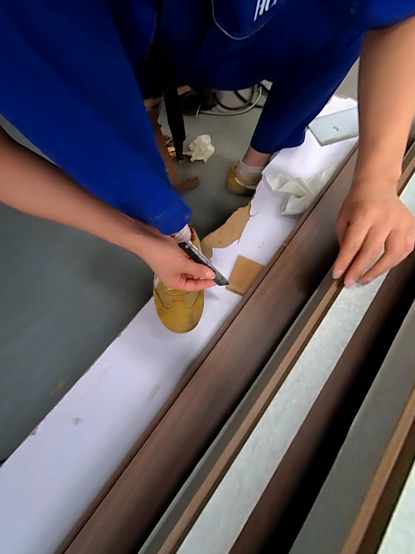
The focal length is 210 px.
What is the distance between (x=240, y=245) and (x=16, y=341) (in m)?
0.753

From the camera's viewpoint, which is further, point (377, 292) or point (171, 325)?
point (171, 325)

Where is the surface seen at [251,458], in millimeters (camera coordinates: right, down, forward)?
(47, 194, 223)

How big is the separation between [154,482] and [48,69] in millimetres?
474

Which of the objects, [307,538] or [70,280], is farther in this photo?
[70,280]

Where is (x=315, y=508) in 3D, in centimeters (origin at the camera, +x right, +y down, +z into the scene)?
(9.5, 20.3, 18.3)

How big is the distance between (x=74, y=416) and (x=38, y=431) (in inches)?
2.26

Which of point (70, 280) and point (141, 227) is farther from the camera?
point (70, 280)

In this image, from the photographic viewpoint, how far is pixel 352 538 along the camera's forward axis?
150mm

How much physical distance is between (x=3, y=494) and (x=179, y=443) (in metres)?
0.301

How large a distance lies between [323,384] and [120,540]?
0.325 metres

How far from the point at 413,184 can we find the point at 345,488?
42.9cm

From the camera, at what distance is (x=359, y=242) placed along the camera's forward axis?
0.838ft

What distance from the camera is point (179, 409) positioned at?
30.5 centimetres

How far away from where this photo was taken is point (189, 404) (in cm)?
30.8

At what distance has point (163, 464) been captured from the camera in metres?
0.289

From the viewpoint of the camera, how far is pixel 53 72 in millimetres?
182

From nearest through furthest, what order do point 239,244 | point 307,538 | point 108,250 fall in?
point 307,538 < point 239,244 < point 108,250

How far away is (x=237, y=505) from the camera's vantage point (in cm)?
21.1

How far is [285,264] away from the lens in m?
0.378

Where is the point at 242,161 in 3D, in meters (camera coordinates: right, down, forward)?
(0.106, -0.353, 0.639)

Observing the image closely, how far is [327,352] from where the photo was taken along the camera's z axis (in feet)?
0.842

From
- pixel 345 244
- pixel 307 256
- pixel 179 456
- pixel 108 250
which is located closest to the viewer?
pixel 345 244
